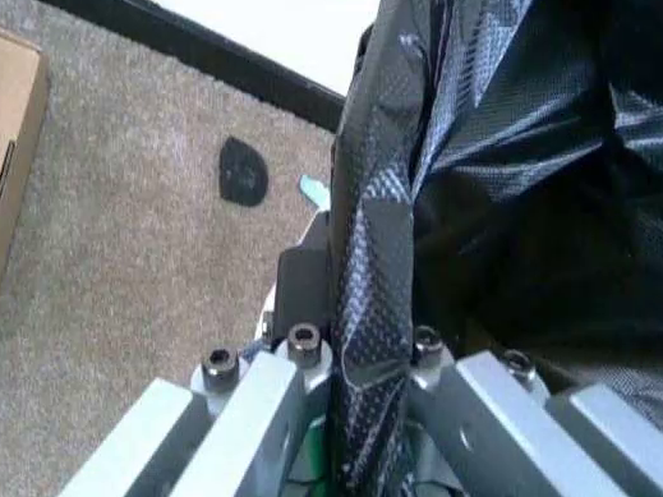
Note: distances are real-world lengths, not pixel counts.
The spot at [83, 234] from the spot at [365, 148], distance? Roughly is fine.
Just about 371 mm.

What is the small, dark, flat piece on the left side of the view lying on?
The carpet

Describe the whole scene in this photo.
A light grey gripper with dark bolts reaches in from the bottom of the view, holding a bunched piece of shiny black textured material that spreads across the right side. On the left is a brownish-grey carpet with a small dark flat piece lying on it and part of a tan cardboard box at the edge. A bright white surface with a dark border is at the top.

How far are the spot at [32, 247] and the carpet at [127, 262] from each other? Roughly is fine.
approx 80 mm

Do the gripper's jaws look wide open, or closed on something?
Closed on something

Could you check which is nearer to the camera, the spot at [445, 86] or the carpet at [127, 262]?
That's the spot at [445, 86].

